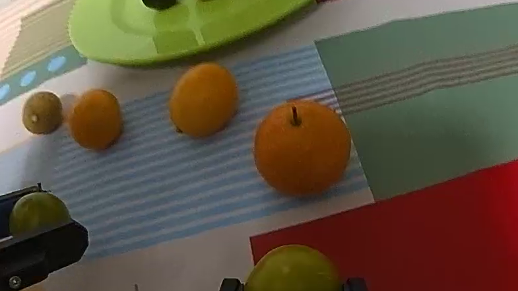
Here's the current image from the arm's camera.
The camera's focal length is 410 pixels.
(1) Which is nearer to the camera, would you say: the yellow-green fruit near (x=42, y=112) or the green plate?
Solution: yellow-green fruit
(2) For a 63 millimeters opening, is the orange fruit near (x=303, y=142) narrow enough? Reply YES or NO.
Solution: YES.
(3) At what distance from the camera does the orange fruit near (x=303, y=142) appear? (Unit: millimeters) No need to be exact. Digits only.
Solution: 153
